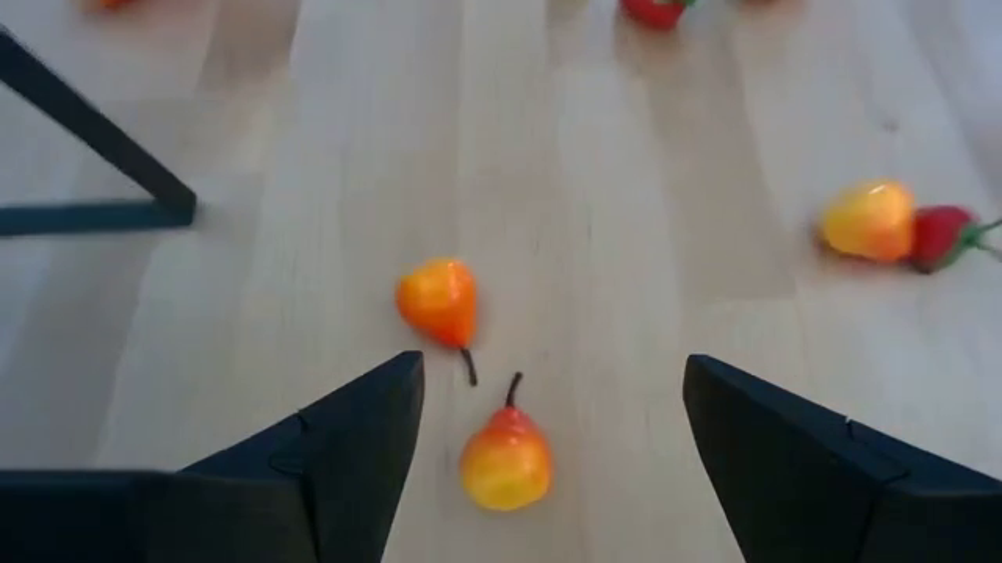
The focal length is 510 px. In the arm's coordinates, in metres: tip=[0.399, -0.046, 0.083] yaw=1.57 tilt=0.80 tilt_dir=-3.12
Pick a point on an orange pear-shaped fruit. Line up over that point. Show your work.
Orange pear-shaped fruit: at (506, 462)
Where the gripper would land: (542, 431)
Gap right in the image: about -0.012 m
Gap up in the image: about -0.011 m
Image right, in the arm's axes = (cos(yaw), sin(yaw)) = (cos(1.57), sin(1.57)) = (0.001, 1.000)
Image up, in the arm's axes = (-sin(yaw), cos(yaw)) = (-1.000, 0.001)
Move = gap right * image right + gap up * image up = -0.012 * (0.001, 1.000) + (-0.011) * (-1.000, 0.001) = (0.011, -0.012) m
Goal = tip + move = (0.399, -0.046) + (0.011, -0.012) = (0.410, -0.058) m
Length of the move = sqrt(0.011^2 + (-0.012)^2) = 0.016 m
Already lined up (within 0.02 m)? 0.016 < 0.02, so yes
